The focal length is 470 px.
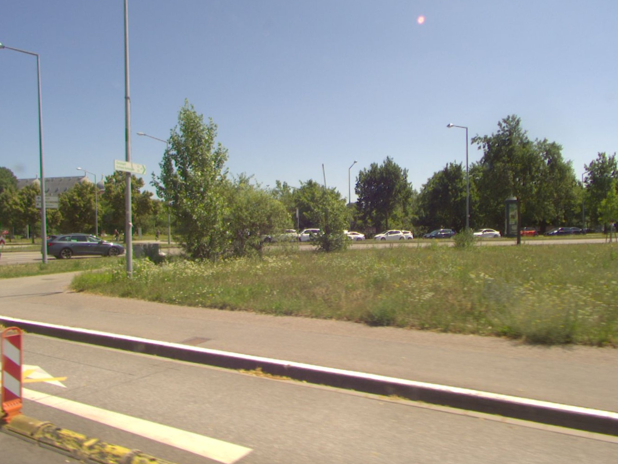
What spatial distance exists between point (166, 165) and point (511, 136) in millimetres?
30828

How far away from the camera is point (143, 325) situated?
7.44 metres

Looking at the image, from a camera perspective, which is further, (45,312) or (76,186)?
(76,186)

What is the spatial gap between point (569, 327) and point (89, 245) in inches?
1099

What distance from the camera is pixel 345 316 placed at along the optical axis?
7.42 meters

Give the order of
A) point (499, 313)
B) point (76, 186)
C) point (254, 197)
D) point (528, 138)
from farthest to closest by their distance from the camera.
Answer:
1. point (76, 186)
2. point (528, 138)
3. point (254, 197)
4. point (499, 313)

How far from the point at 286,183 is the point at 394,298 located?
5697 cm

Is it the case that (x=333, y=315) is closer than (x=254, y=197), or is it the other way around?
(x=333, y=315)

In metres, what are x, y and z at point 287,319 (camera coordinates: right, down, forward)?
(-0.34, 1.36, 7.56)

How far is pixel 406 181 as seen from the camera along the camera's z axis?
65328 mm

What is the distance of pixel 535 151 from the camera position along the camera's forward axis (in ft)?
125

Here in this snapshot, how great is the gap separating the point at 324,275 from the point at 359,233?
186 ft

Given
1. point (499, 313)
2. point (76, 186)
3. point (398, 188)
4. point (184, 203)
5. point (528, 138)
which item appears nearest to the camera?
point (499, 313)

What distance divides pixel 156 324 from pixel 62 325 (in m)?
1.59

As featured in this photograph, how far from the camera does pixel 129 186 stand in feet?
212

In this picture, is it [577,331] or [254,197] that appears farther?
[254,197]

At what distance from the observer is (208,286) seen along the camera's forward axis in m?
10.2

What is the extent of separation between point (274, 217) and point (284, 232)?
31.8 inches

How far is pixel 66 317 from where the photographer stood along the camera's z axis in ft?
27.2

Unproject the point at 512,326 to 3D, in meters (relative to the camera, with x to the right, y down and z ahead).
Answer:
(2.68, 1.19, 6.16)

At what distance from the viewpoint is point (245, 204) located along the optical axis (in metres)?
19.5

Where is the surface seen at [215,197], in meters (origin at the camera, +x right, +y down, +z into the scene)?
(-3.50, -1.24, 17.65)

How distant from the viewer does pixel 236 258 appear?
19.2 m
